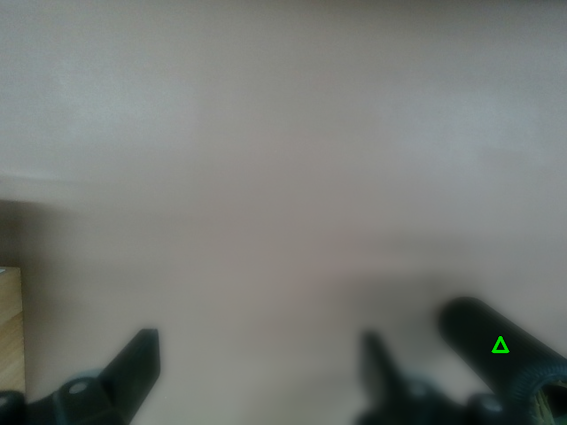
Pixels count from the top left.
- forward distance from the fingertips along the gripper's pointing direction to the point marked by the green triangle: 10.7 inches.
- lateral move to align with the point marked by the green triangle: Right 11.8 inches.
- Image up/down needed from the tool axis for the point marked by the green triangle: Down.
